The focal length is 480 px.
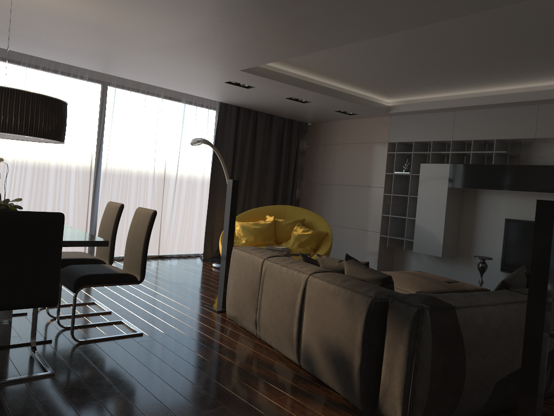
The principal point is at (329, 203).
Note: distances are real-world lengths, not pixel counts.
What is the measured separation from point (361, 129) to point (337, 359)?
541cm

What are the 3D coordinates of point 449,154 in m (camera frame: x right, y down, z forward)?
(1.70, -0.69, 6.74)

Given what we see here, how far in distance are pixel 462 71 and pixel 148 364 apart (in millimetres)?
4229

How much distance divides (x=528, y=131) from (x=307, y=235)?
3042 mm

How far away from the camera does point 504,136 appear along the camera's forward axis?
235 inches

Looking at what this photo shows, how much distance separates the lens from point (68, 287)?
341 centimetres

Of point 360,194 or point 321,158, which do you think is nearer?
point 360,194

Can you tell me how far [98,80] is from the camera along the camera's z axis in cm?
650

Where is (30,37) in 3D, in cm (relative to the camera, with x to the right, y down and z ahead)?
(-298, -165, 474)

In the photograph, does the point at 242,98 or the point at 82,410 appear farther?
the point at 242,98

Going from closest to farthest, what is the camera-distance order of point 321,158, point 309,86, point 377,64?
point 377,64 → point 309,86 → point 321,158

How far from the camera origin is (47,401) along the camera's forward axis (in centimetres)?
248

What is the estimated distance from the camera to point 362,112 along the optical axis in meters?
7.26

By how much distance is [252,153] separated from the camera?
8201 mm

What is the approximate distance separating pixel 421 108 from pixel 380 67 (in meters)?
1.45

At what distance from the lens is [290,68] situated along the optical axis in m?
5.76

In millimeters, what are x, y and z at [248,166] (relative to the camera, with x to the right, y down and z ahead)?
(-1375, -620, 8055)

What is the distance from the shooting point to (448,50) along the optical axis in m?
4.57

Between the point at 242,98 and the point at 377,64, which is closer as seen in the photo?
the point at 377,64

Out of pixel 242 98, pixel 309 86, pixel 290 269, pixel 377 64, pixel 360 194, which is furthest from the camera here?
pixel 360 194

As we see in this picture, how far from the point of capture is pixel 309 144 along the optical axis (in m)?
8.91

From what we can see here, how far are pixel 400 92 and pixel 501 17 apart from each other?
2.86 metres

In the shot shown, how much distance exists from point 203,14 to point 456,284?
11.2ft
